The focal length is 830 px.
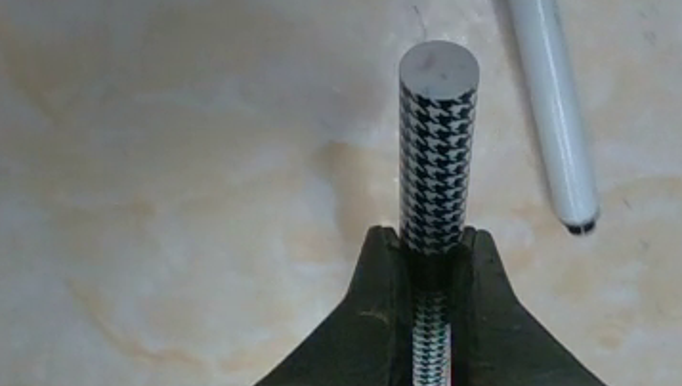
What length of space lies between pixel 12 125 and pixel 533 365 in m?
0.11

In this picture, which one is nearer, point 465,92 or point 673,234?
point 465,92

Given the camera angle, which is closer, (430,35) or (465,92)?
(465,92)

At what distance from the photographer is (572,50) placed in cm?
17.2

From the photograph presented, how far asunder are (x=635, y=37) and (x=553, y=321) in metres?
0.08

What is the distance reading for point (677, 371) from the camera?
0.749 ft

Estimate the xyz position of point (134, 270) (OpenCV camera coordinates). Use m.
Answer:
(-0.042, 0.016, 0.178)

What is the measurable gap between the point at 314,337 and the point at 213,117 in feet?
0.26

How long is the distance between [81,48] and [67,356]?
7.0 cm

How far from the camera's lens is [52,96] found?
15.7 centimetres

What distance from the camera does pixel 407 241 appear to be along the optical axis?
5.03 inches

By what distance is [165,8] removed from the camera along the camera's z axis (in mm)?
152

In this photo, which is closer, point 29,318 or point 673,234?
point 29,318

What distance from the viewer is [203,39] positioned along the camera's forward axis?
0.16 m

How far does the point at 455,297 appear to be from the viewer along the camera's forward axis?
0.389 ft

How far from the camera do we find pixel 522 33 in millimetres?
160

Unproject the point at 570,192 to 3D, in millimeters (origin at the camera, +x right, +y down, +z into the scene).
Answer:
(51, 0, 180)

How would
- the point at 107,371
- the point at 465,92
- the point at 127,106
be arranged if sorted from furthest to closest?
1. the point at 107,371
2. the point at 127,106
3. the point at 465,92

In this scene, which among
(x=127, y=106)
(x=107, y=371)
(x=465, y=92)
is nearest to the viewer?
(x=465, y=92)

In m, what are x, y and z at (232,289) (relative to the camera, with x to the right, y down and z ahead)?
(-0.023, 0.021, 0.186)

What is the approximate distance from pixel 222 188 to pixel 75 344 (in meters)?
0.05

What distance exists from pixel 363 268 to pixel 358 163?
0.181 ft

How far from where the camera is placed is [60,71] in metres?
0.15
